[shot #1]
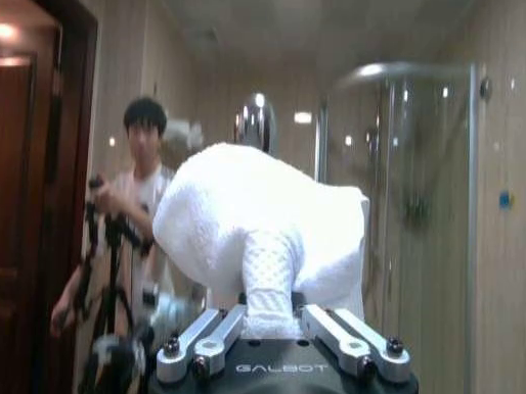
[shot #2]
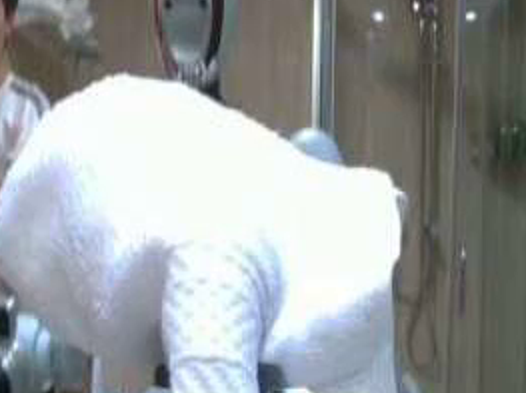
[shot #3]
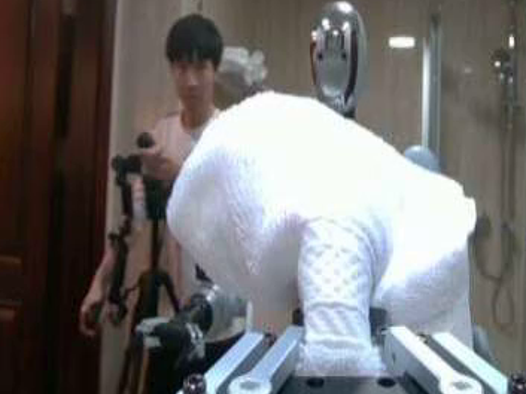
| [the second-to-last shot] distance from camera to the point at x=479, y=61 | 2.02 m |
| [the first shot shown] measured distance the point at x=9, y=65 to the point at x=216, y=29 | 1.25 m |
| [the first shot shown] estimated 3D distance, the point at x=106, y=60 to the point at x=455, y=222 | 2.13 m |
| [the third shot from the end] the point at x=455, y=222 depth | 1.91 m |
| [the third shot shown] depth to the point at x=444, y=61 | 2.23 m |
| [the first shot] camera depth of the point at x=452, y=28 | 2.18 m |
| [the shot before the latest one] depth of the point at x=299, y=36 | 2.65 m |
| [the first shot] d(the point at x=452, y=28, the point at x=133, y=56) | 2.02 m |
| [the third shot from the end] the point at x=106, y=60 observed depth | 1.89 m |
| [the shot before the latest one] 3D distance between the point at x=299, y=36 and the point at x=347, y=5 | 0.38 m |
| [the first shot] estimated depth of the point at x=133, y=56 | 1.87 m |
